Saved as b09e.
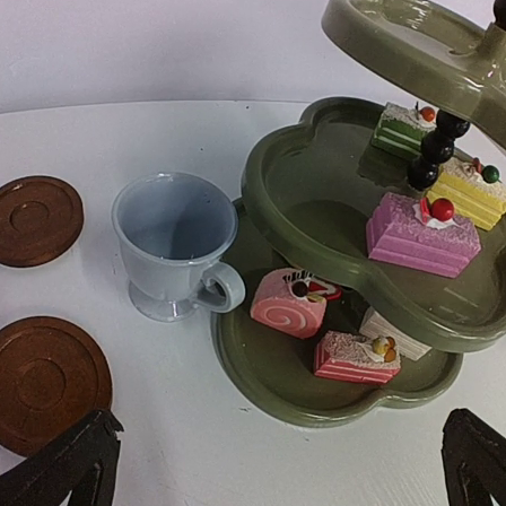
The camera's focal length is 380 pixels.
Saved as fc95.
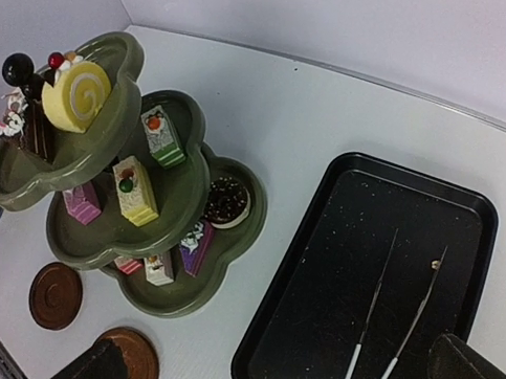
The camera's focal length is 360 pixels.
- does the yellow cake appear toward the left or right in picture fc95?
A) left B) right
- A
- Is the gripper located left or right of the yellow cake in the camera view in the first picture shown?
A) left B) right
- A
